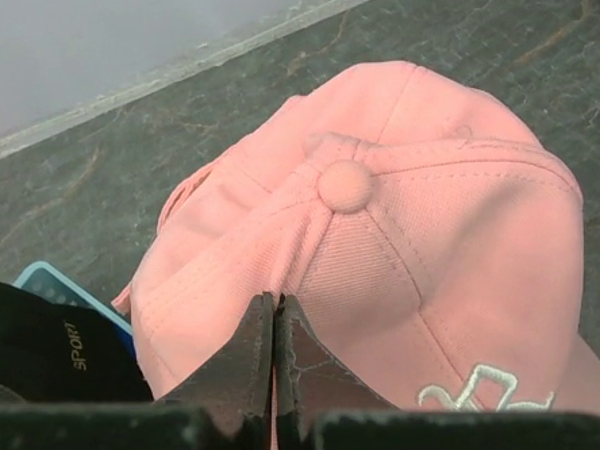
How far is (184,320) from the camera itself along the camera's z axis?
16.4cm

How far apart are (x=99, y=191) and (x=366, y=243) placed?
1.727 feet

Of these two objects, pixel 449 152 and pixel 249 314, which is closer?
pixel 249 314

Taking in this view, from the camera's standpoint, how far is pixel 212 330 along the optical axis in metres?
0.160

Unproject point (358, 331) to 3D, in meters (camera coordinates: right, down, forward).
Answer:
(0.018, 0.034, 0.165)

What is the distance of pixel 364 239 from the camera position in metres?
0.156

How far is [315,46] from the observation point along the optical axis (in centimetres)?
60.9

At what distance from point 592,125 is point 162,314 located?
1.386 feet

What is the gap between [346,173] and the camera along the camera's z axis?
0.158 m

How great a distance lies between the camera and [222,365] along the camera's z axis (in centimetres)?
9.2

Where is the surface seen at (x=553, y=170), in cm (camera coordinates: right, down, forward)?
(8.0, -1.7, 17.0)

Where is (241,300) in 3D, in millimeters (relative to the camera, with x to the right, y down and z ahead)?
(-17, 22, 154)

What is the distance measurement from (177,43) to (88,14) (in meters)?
0.101

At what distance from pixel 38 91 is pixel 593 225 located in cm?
62.9

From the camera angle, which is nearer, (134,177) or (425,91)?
(425,91)

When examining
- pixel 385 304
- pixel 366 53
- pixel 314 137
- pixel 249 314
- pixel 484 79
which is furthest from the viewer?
pixel 366 53

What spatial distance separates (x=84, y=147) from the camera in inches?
26.05

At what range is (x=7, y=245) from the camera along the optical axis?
2.046 feet

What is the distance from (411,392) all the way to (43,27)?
596 mm

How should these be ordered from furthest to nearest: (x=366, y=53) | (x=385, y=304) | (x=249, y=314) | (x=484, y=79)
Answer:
(x=366, y=53), (x=484, y=79), (x=385, y=304), (x=249, y=314)

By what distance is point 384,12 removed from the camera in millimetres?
599

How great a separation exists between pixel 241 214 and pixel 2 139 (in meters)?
0.676
